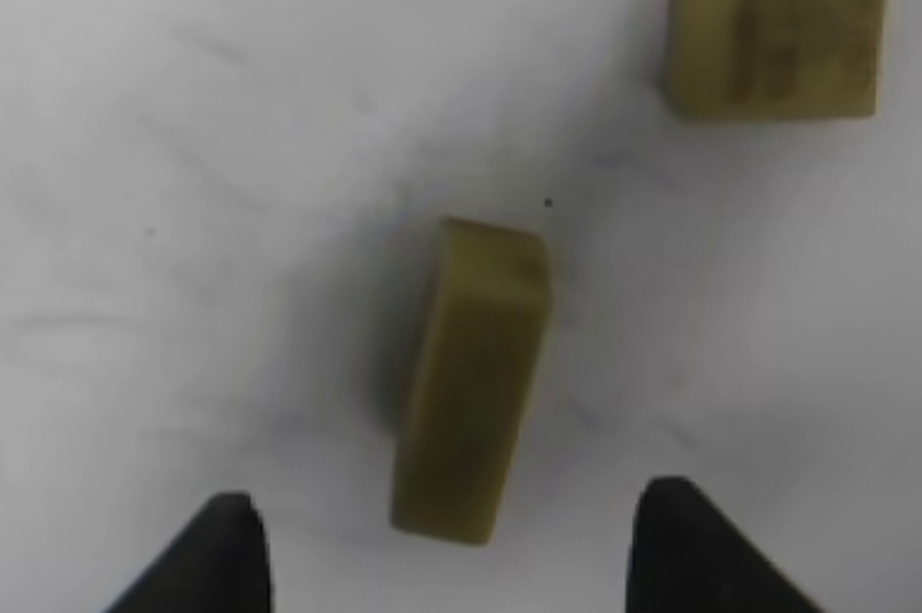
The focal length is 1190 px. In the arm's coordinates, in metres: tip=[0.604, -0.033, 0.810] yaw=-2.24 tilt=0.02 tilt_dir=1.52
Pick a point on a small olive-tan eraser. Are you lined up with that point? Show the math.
Small olive-tan eraser: at (468, 380)
Going straight down, the gripper lands at: (455, 479)
Gap right in the picture: about 0.001 m
Gap up in the picture: about 0.013 m
Picture right, in the arm's axes = (cos(yaw), sin(yaw)) = (cos(-2.24), sin(-2.24)) = (-0.620, -0.784)
Picture up, in the arm's axes = (-sin(yaw), cos(yaw)) = (0.784, -0.620)
Move = gap right * picture right + gap up * picture up = 0.001 * (-0.620, -0.784) + 0.013 * (0.784, -0.620) = (0.010, -0.009) m
Target = tip + move = (0.604, -0.033) + (0.010, -0.009) = (0.614, -0.042) m
Distance to move = sqrt(0.010^2 + (-0.009)^2) = 0.013 m
Lined up (within 0.02 m)? 0.013 < 0.02, so yes
